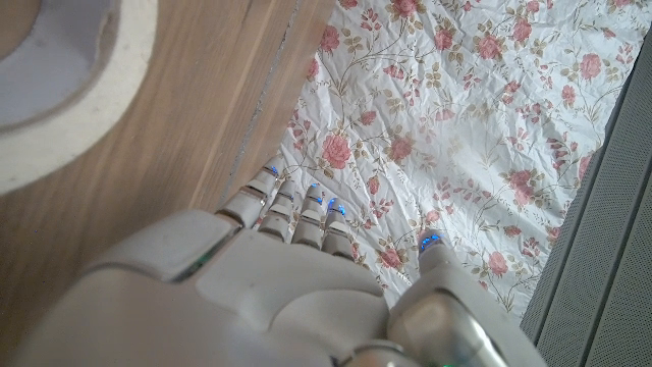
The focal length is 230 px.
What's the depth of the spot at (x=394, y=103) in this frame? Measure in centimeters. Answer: 59.7
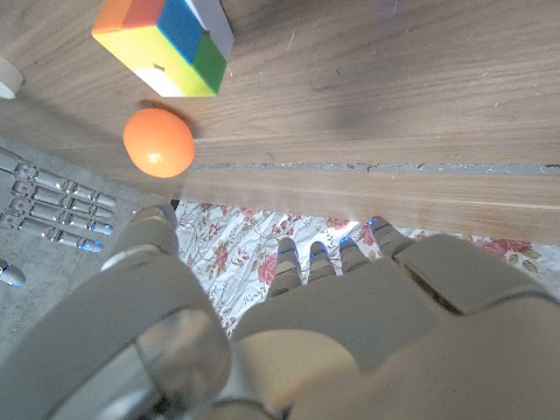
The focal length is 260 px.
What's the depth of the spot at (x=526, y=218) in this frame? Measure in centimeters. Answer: 31.4
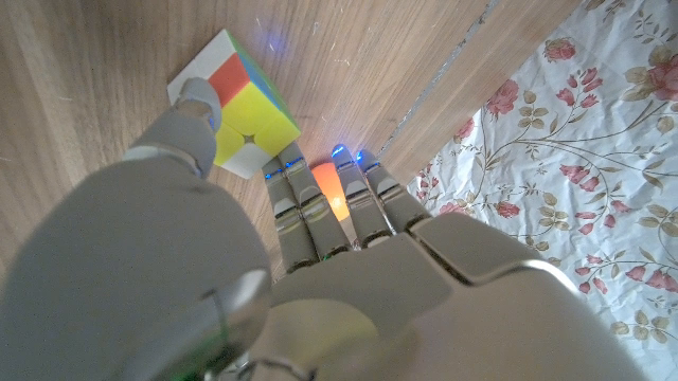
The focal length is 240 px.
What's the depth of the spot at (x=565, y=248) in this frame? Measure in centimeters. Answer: 43.8
